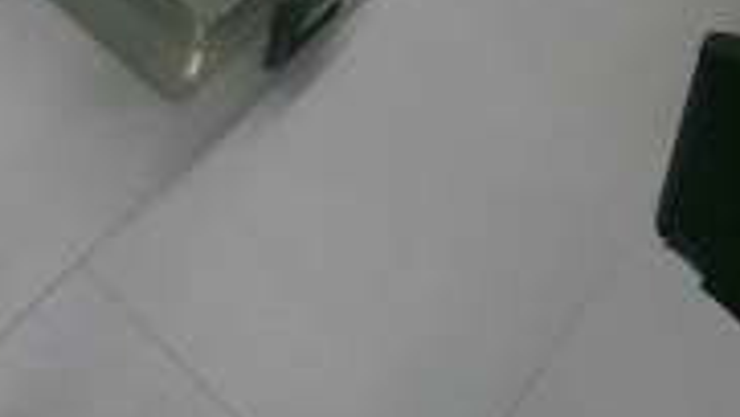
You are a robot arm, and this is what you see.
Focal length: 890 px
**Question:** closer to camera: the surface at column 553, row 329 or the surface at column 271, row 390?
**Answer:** The surface at column 271, row 390, by the look of it.

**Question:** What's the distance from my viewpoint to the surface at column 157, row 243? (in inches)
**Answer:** About 7.8 in.

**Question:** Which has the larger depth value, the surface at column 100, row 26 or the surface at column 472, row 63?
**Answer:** The surface at column 472, row 63 is the more distant one.

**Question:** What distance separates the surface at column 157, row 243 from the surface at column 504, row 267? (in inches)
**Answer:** I get 3.3 in.

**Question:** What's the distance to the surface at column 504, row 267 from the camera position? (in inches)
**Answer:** It's roughly 8.9 in from the lens.

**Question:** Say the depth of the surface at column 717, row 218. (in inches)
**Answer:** 3.7 in.

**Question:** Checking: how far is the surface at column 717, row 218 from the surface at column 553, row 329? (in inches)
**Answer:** Straight line: 5.3 in.

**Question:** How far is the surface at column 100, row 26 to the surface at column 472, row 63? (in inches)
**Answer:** The distance is about 4.0 in.

